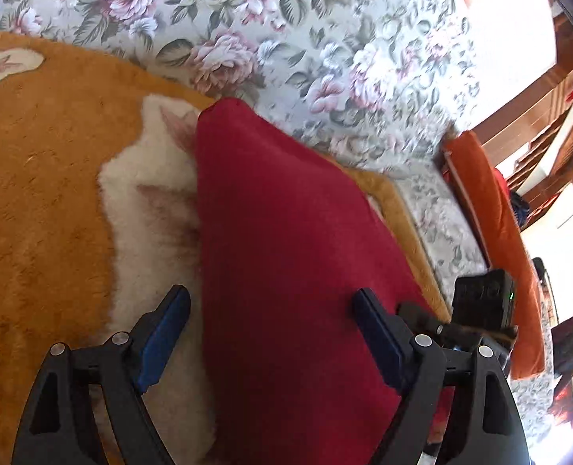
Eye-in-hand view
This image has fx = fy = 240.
Q1. Has the spot at pixel <271, 45> got more than 53 centimeters of space between it and the camera?
A1. No.

Q2. Tell me: the spot at pixel <96, 89> or the floral bedsheet at <315, 51>, which is nearer the camera?
A2. The nearer one is the spot at pixel <96, 89>.

Q3. What is the direct line distance between the spot at pixel <122, 49> and the floral bedsheet at <315, 51>? [centimeters] Roughly is fine.
A3. approx 25 centimeters

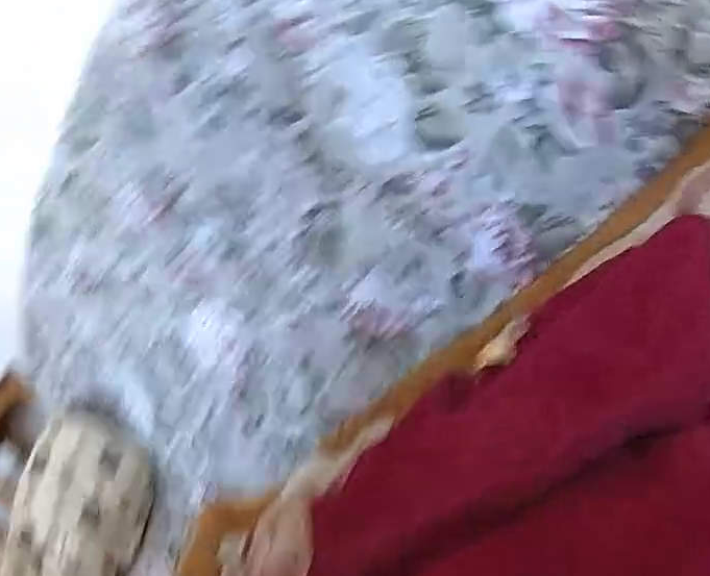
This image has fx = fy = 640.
Q4. Has the spot at pixel <356, 23> got more than 140 centimeters of space between it and the camera?
A4. No.

Q5. Tell me: the spot at pixel <298, 134> or the spot at pixel <66, 154>, which is nearer the camera?
A5. The nearer one is the spot at pixel <298, 134>.

Q6. What is the direct line distance between the spotted pillow at <41, 572> and the spot at pixel <298, 134>? [centimeters] Roughly is fine.
A6. approx 67 centimeters

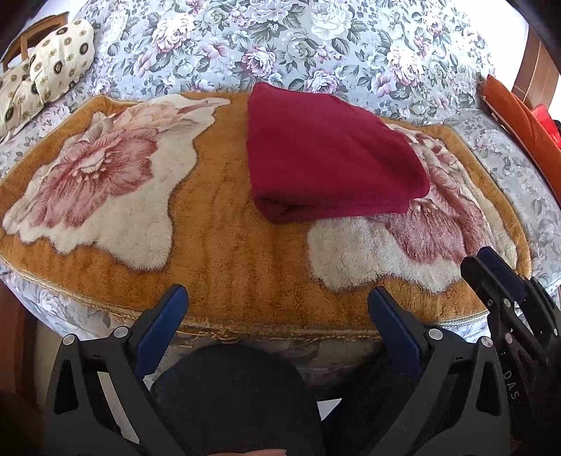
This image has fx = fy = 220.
Q7. Has the plush orange flower mat at <224, 245> got more than 30 centimeters of space between it and the camera?
A7. No.

Q8. Tell me: the spot at pixel <320, 99> or the dark red garment at <325, 154>, which is nearer the camera?
A8. The nearer one is the dark red garment at <325, 154>.

Q9. What is the direct line distance between the dark red garment at <325, 154> and the plush orange flower mat at <224, 245>? [centimeters] Roughly is fine.
A9. approx 13 centimeters

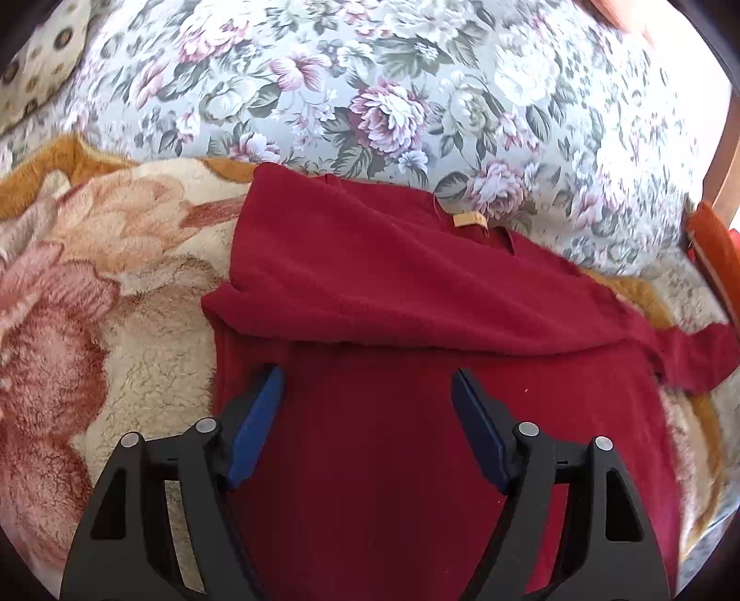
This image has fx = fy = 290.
Q10. Has the floral pillow at <393, 93> got more than 14 centimeters of space between it and the camera?
A10. Yes.

Q11. Tell me: the spot at pixel <378, 232> or the spot at pixel <193, 315>, which is nearer the camera?
A11. The nearer one is the spot at pixel <193, 315>.

Q12. What is the direct line distance between the floral pillow at <393, 93> and the spot at pixel <267, 285>? [centimeters] Roughly is fine.
A12. approx 25 centimeters

